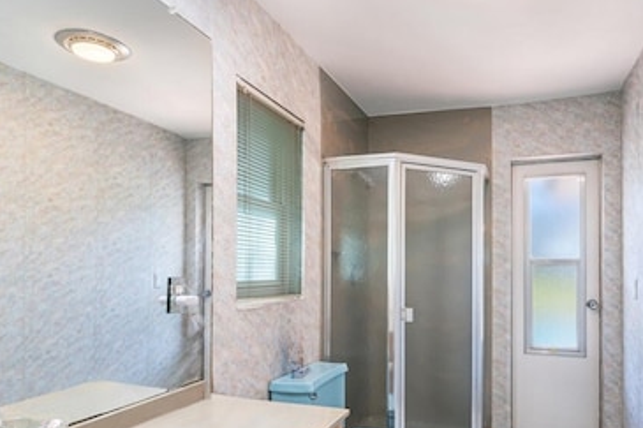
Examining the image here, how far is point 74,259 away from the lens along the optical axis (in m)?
1.24

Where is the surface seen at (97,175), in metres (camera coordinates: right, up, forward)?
(-0.63, 0.10, 1.34)

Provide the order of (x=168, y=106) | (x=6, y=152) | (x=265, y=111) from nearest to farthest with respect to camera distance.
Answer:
(x=6, y=152) < (x=168, y=106) < (x=265, y=111)

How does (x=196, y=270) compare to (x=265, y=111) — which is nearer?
(x=196, y=270)

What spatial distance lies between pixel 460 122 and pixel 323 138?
4.00 feet

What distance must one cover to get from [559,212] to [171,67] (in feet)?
9.03

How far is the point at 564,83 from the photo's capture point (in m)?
2.89

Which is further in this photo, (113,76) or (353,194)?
(353,194)

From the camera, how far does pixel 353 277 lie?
8.91 ft

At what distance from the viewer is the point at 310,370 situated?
7.34 feet

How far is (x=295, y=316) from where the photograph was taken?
2.29 m

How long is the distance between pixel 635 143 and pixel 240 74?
2.26 m

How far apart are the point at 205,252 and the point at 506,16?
5.81 ft

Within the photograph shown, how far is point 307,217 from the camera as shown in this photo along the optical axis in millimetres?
2507

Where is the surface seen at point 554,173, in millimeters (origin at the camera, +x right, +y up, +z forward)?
(1698, 279, 3160)

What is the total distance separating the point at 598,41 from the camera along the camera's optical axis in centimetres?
237

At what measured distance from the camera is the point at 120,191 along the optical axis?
1403 mm

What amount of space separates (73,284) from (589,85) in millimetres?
3131

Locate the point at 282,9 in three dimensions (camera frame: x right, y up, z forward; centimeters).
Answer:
(-17, 92, 218)

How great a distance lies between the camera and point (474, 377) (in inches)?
107

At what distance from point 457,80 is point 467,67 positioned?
0.59ft

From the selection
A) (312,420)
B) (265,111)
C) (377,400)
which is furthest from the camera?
(377,400)

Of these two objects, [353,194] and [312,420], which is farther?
[353,194]
